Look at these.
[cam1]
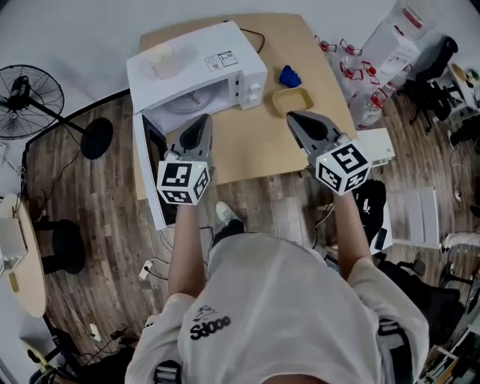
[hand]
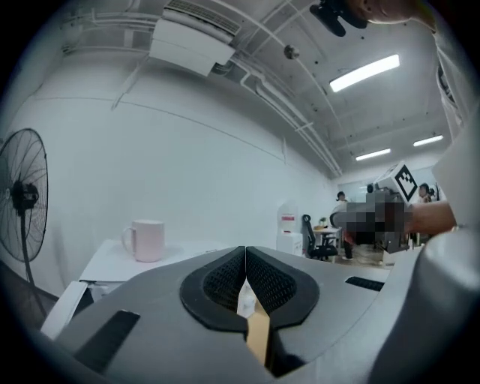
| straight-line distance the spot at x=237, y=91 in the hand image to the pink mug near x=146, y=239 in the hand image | 2.36 metres |
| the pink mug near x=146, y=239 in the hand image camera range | 0.20 metres |
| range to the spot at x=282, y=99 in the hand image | 1.37 metres |
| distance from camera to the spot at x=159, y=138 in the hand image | 0.90 metres |
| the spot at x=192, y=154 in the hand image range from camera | 1.09 metres |
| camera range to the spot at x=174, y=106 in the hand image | 1.01 metres |
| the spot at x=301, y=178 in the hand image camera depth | 2.38 metres |
